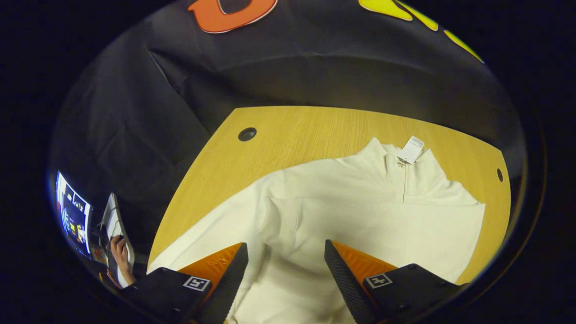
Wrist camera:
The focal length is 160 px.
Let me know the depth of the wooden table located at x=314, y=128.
~38.4 cm.
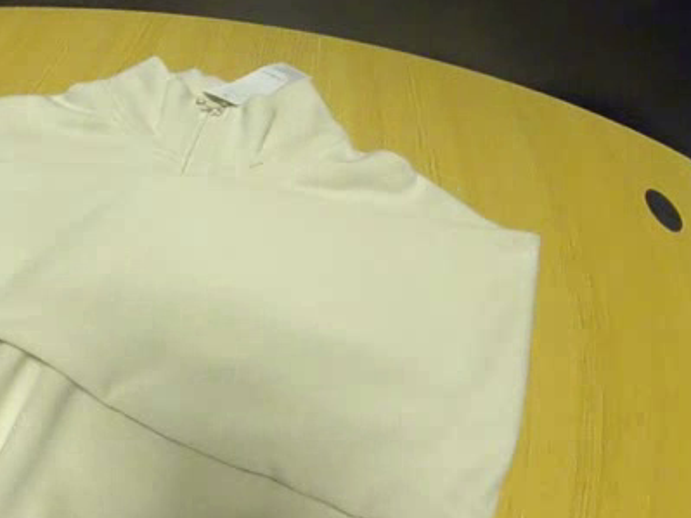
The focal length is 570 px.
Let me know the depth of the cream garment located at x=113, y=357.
~26.5 cm.
